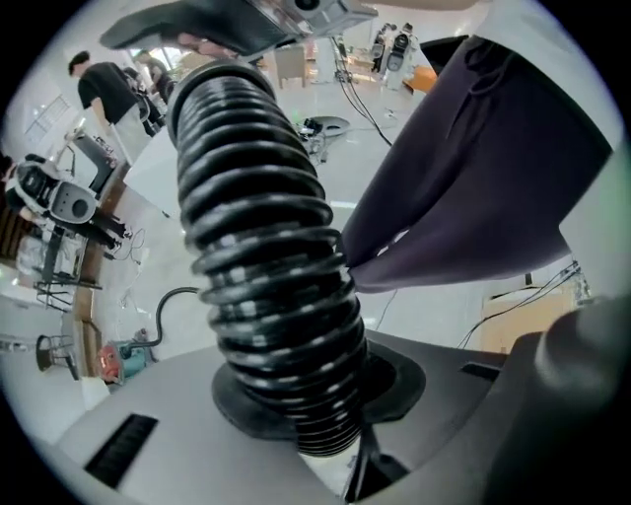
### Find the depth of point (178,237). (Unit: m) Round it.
Approximately 0.97 meters

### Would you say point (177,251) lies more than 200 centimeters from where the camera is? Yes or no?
No

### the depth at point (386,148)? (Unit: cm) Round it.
Approximately 129 centimeters

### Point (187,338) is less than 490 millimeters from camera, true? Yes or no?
No

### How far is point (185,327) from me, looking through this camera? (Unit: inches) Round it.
Approximately 31 inches

